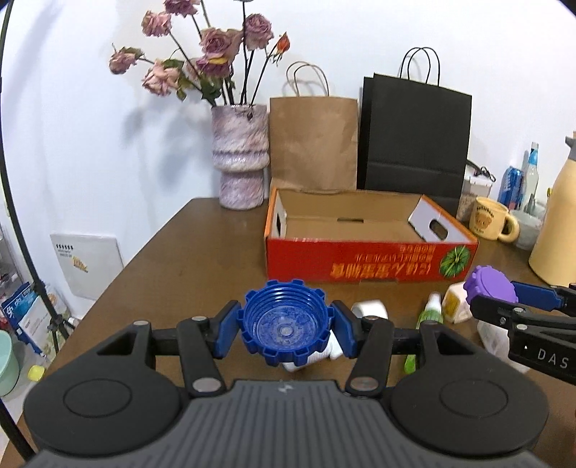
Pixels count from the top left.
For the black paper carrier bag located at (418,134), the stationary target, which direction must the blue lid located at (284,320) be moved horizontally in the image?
Right.
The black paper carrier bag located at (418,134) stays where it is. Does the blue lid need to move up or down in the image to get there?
Up.
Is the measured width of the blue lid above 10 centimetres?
Nope.
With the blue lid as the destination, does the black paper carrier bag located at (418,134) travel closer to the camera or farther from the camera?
Closer.
